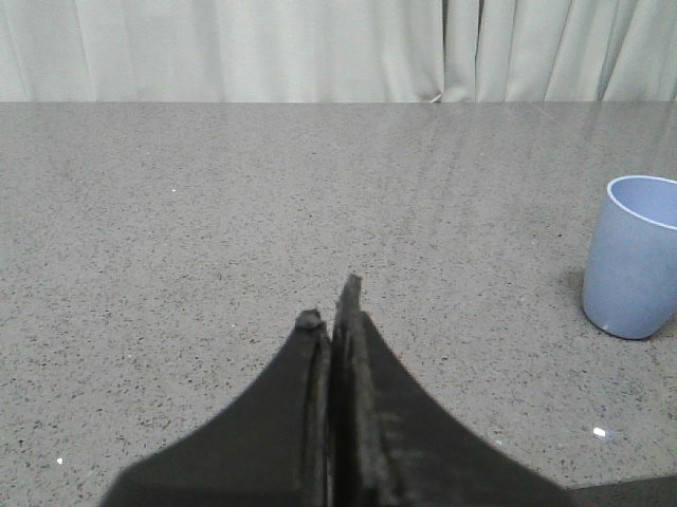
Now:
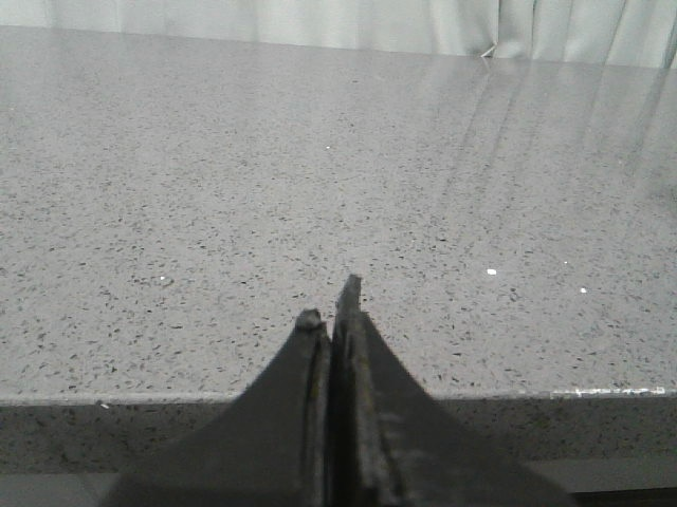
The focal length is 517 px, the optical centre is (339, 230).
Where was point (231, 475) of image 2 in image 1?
on the gripper
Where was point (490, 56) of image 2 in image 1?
[439, 101]
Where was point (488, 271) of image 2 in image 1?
hidden
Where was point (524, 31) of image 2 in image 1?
[468, 77]
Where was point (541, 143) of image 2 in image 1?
[470, 222]
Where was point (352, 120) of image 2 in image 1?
[311, 208]
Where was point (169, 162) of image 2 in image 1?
[156, 281]
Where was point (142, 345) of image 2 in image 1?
hidden
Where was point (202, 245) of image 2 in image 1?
[190, 378]
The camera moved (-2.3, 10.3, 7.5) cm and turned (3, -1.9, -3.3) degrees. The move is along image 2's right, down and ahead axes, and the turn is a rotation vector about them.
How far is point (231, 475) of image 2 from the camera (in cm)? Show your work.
In image 1: it moves with the camera, so can't triangulate
Depth by eye ~ 5.7 cm
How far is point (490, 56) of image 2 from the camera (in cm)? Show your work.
In image 1: (439, 101)
Lens distortion: small
Without the rotation = (439, 101) rotated by (-3, 1.9, 3.3) degrees = (462, 135)
Shift in y = 135 - 56 = 79 px
Pixels from centre = 135 - 230 = -95 px
Depth = (focal length * move down - pixels from centre * move ahead) / shift = (517 * 10.3 - (-95) * 7.5) / 79 = (5325.1 - (-712.5)) / 79 = 6037.6 / 79 = 76.4 cm
